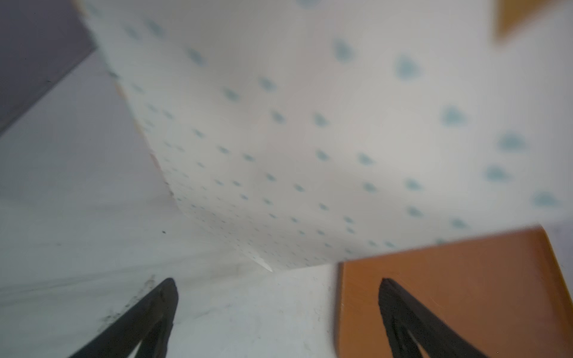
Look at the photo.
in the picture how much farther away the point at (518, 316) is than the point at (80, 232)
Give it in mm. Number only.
92

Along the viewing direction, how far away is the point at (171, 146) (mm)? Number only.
95

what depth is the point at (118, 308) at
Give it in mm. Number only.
168

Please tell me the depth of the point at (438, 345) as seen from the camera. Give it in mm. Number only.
62

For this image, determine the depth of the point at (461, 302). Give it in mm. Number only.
256

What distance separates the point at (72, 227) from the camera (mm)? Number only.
180

